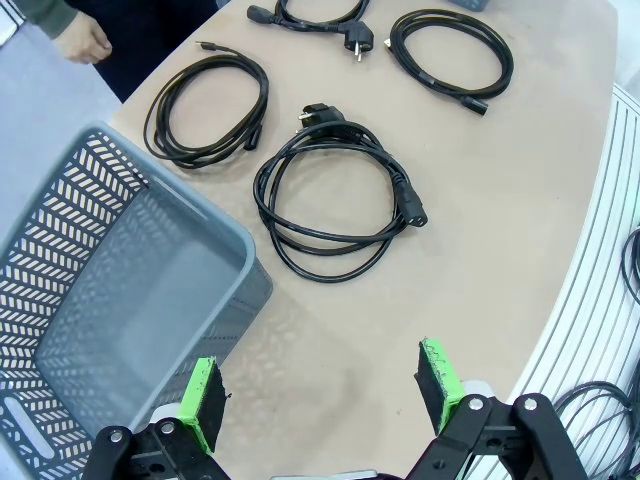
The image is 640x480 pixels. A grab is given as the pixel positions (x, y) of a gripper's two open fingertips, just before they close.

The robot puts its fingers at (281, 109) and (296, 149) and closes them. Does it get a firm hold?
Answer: No

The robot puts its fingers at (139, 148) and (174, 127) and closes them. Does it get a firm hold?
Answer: Yes

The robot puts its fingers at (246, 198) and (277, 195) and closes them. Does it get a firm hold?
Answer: No

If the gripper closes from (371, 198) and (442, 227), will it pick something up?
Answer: Yes

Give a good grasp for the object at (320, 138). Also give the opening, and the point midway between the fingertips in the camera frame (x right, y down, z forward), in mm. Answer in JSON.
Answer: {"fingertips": [[342, 168], [386, 135]], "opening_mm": 65, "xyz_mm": [41, -115, 374]}

